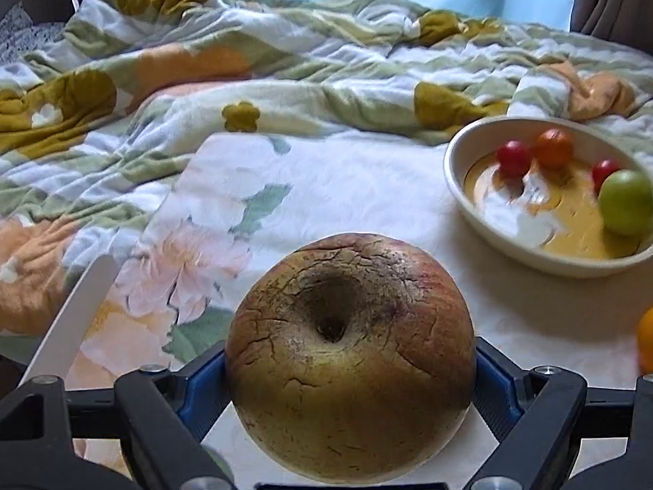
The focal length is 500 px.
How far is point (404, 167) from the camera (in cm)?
42.8
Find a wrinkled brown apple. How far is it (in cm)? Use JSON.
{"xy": [352, 345], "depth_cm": 9.8}
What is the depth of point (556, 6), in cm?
140.4
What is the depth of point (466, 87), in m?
0.933
